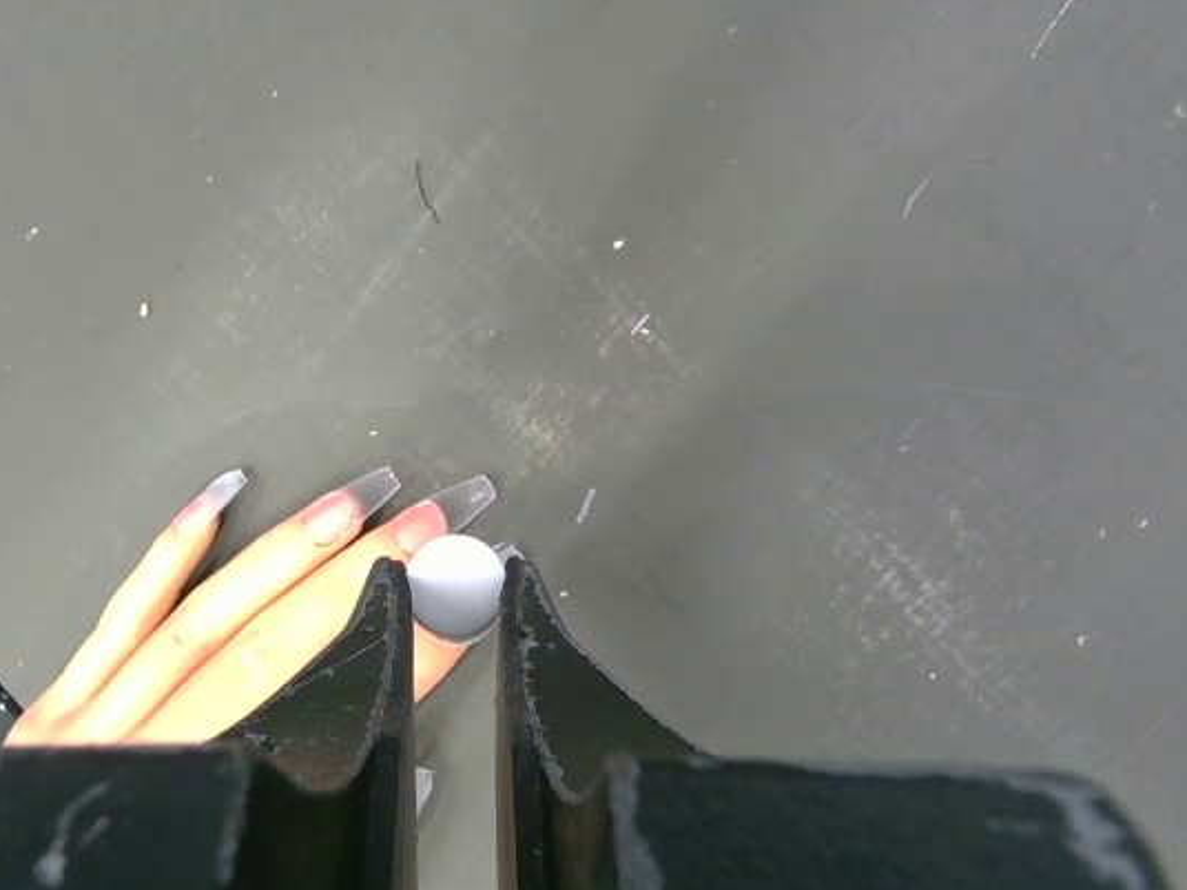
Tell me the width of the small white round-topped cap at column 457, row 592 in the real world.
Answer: 0.6in
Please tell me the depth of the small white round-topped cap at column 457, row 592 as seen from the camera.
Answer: 5.1in
